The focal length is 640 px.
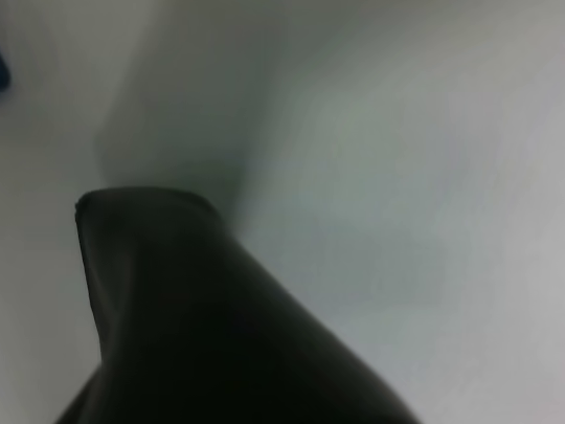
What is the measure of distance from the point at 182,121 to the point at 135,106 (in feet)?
0.06

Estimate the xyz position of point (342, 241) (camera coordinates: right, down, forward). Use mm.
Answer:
(21, 10, 224)

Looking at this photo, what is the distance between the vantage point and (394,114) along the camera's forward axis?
20.1 centimetres

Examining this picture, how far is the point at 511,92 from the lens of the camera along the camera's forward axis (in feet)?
0.61

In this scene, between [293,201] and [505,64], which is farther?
[293,201]

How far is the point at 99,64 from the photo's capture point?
229mm

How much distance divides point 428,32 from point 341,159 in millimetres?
48

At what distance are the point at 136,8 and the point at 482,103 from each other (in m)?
0.12

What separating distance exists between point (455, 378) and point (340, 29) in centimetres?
12.8

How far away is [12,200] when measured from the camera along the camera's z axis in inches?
10.52

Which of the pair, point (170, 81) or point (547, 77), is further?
point (170, 81)

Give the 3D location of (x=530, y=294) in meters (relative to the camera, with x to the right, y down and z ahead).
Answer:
(0.081, 0.027, 0.209)

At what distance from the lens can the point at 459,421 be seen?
23.7 cm

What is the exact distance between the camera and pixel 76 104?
0.24 meters

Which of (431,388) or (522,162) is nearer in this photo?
(522,162)

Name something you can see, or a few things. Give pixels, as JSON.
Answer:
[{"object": "case", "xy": [197, 346]}]

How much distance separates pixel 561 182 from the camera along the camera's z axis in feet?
0.63

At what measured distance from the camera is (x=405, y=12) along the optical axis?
189 mm
